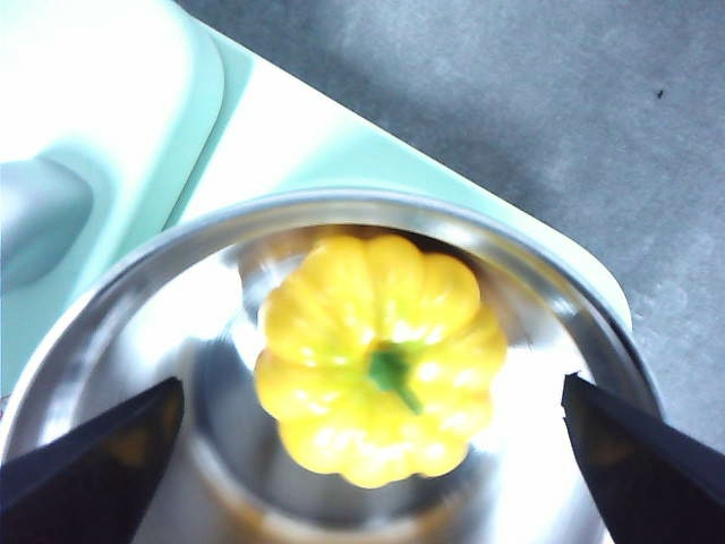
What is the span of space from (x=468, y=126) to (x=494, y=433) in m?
0.14

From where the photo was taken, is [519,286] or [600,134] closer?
[519,286]

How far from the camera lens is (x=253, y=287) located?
17.5 cm

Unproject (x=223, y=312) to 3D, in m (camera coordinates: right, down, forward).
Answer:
(-0.051, 0.014, 0.175)

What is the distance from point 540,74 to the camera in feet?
0.78

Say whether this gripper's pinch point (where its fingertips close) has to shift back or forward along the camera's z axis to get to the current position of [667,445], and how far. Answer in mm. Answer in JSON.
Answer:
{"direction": "back", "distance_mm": 37}

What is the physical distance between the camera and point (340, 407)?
0.475 feet

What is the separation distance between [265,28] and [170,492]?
0.629ft

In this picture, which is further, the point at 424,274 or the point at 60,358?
the point at 424,274

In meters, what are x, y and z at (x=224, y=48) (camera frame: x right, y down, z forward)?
(-0.051, -0.077, 0.178)

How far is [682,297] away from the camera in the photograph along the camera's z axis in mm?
256

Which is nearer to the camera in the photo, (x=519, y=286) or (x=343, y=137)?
(x=519, y=286)

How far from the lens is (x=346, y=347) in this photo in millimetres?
143

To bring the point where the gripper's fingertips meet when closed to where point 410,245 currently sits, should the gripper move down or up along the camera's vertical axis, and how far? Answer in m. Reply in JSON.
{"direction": "up", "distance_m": 0.037}

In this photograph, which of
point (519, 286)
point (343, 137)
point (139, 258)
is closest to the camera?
point (139, 258)

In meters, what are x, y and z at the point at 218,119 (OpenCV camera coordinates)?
(-0.055, -0.054, 0.182)

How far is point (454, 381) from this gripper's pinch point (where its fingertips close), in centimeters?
3.3

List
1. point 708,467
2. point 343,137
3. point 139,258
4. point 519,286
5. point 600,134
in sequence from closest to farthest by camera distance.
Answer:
1. point 708,467
2. point 139,258
3. point 519,286
4. point 343,137
5. point 600,134

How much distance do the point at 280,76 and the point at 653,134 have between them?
6.93 inches

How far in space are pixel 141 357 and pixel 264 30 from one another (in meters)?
0.16

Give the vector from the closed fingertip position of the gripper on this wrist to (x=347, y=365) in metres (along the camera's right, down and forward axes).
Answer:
(-0.008, -0.003, 0.021)

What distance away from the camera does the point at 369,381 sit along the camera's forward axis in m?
0.14

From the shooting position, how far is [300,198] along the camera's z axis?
4.28 inches

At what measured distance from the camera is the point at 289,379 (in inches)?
5.69

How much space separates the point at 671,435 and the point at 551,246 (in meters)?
0.11

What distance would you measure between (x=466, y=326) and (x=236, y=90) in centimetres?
11.6

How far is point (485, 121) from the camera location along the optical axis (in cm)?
23.9
